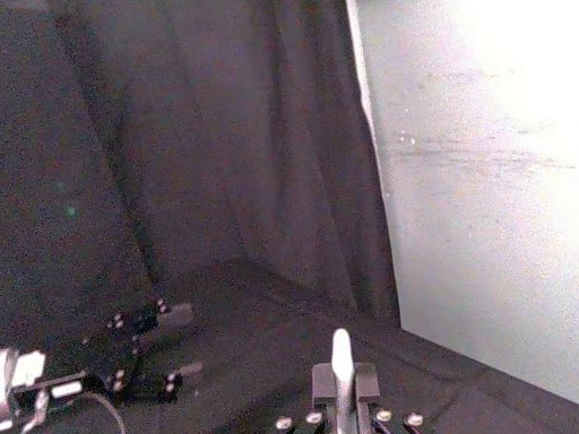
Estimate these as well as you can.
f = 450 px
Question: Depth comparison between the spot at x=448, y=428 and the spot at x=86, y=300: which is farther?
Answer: spot at x=86, y=300

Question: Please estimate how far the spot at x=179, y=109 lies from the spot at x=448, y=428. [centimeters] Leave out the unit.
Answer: 67.3

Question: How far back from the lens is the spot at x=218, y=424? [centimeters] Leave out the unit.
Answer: 46.6

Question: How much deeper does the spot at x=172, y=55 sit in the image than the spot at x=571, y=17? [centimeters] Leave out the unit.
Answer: 24.3

